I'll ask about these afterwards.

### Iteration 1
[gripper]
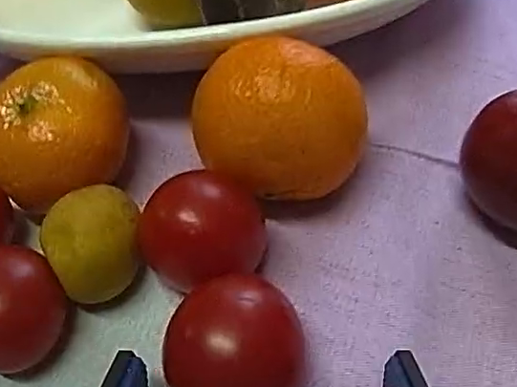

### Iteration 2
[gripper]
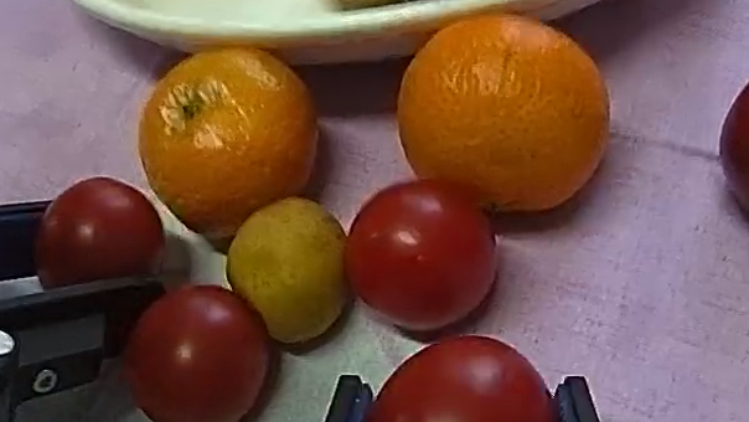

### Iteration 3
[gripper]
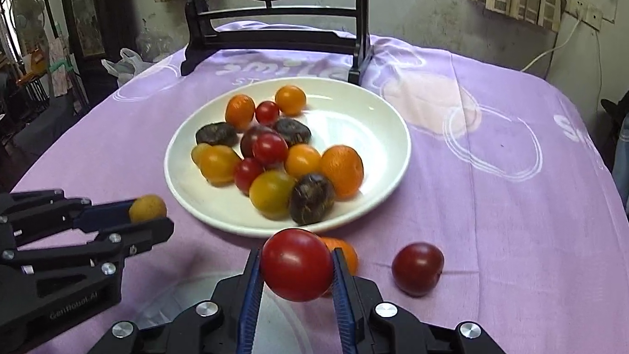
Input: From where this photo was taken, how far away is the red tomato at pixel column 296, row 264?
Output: 10.4 cm
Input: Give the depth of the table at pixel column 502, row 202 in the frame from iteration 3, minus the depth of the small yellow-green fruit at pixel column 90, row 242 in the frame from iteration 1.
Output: 10.4 cm
